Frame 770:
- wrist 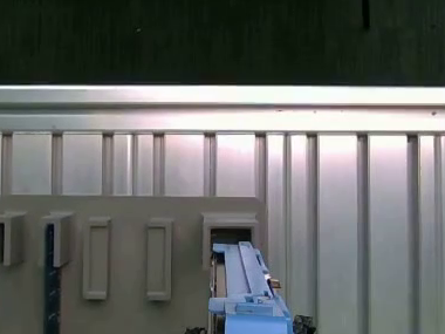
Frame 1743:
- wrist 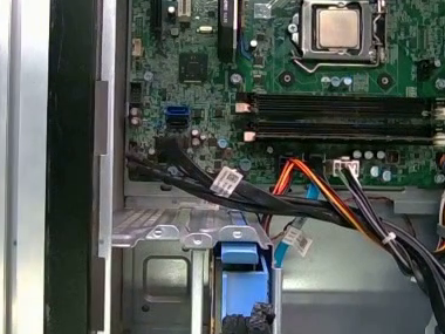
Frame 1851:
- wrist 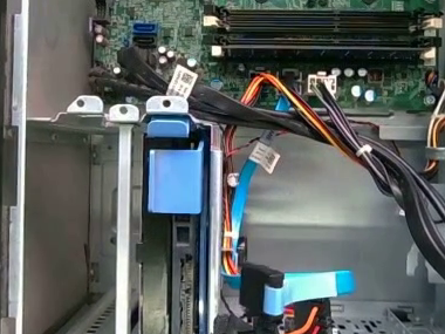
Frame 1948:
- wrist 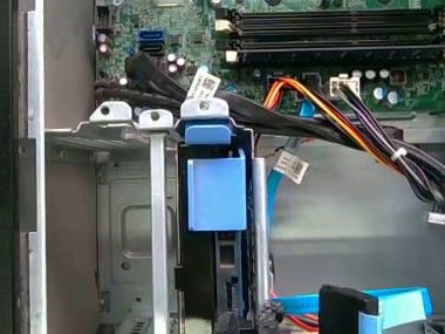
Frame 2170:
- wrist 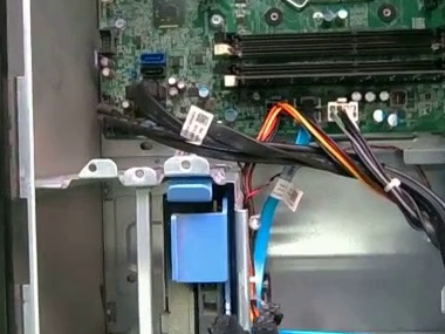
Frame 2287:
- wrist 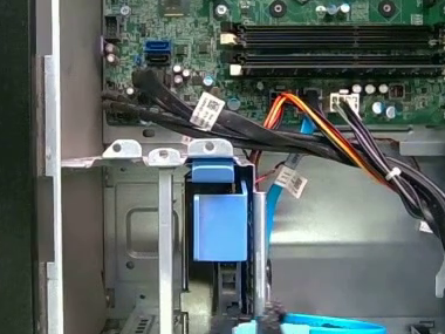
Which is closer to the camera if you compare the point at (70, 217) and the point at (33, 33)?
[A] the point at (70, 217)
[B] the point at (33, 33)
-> B
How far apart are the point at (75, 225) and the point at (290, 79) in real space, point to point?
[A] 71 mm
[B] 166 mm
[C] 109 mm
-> B
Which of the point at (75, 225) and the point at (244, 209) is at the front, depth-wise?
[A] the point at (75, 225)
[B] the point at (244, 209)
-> B
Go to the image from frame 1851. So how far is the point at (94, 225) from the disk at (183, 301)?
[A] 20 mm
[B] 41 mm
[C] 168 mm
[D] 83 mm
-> C
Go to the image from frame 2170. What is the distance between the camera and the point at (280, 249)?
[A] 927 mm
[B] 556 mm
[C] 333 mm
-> C
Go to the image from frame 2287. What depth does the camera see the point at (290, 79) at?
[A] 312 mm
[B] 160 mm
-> A
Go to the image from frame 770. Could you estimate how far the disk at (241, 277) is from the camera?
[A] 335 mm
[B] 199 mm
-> B
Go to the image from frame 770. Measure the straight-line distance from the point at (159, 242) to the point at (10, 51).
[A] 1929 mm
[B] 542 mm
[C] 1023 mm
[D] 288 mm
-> C
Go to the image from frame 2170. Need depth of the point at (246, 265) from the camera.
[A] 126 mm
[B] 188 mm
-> B
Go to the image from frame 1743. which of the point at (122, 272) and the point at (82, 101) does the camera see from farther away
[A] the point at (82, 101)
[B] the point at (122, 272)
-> B
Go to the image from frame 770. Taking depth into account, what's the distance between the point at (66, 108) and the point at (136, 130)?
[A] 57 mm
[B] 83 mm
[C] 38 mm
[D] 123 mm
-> A
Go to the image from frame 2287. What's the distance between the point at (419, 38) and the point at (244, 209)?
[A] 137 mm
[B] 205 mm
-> B
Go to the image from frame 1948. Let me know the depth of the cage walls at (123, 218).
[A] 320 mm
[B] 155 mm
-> A
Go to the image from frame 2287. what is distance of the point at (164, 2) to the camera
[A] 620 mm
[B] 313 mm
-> B
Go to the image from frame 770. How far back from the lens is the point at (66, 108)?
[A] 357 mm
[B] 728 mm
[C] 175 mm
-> A
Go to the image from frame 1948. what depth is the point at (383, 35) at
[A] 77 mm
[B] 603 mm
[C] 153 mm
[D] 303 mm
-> D
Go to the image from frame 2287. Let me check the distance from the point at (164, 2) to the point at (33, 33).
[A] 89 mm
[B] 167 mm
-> B
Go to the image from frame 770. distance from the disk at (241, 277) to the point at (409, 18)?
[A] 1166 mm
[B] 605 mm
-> A
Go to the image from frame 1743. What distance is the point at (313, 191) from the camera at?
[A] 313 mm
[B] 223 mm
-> A
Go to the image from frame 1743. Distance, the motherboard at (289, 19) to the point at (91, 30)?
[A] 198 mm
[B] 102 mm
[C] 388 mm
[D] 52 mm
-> A
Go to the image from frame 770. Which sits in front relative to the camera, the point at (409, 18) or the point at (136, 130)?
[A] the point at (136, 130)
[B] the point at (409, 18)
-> A
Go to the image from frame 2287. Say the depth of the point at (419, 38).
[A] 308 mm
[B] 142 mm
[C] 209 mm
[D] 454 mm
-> A
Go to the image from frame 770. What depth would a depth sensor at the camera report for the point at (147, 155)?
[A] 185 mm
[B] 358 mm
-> B
